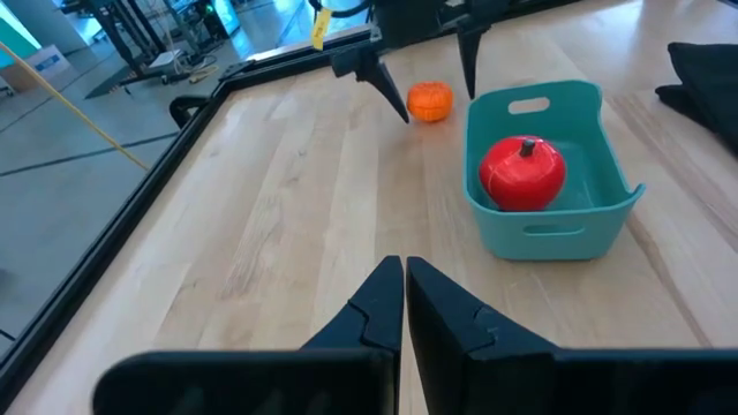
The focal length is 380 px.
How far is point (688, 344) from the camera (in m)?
0.197
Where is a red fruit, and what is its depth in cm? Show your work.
Pixel: (521, 167)
Edges: (479, 173), (564, 173)
Size in the image = 564 - 479 = 85 px
Real size ≈ 5.6 cm
Distance = focal length * real size / size in the image = 380 * 5.6 / 85 = 25.0 cm
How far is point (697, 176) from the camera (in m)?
0.270
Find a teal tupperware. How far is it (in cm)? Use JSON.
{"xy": [570, 126], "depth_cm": 31.7}
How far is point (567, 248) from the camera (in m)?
0.236
